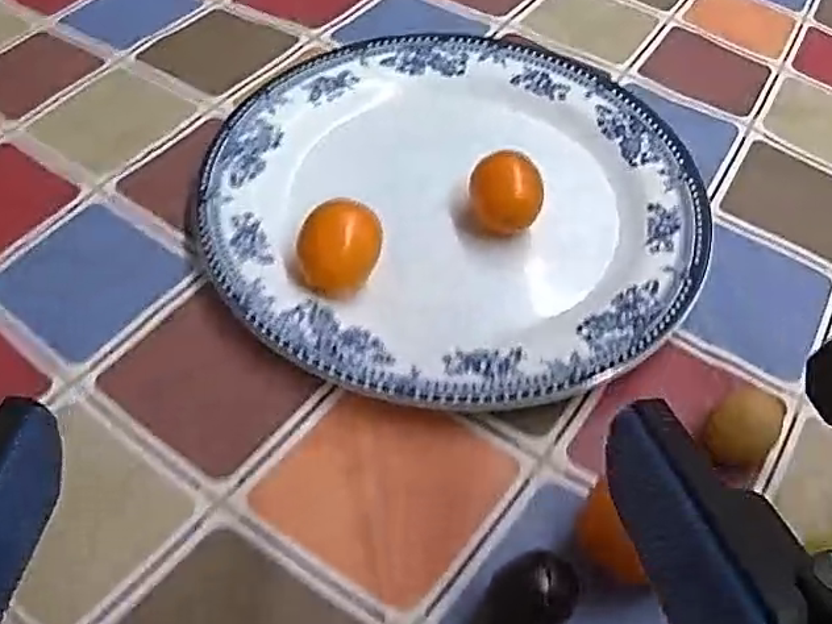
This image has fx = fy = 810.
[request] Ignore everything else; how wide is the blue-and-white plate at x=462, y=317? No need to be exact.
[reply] 21 centimetres
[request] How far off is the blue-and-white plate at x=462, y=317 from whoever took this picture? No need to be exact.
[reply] 30 centimetres
